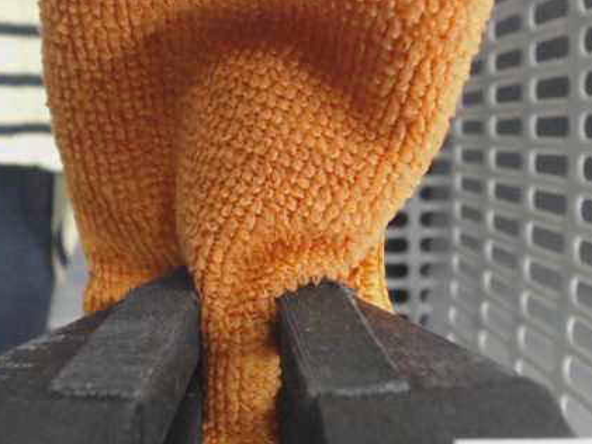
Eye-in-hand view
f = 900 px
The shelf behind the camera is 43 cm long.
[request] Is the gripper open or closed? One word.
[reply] Closed
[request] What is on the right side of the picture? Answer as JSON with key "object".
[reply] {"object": "grey slotted plastic basket"}
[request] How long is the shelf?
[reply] 43 cm
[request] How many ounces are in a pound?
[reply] 16 ounces
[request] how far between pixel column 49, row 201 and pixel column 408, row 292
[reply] 8.1 inches
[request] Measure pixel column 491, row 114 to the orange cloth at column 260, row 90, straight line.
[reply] 12.2 inches
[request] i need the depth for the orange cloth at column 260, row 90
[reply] 5.1 inches
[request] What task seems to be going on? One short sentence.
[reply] The gripper is picking up or moving a cloth next to a plastic basket.
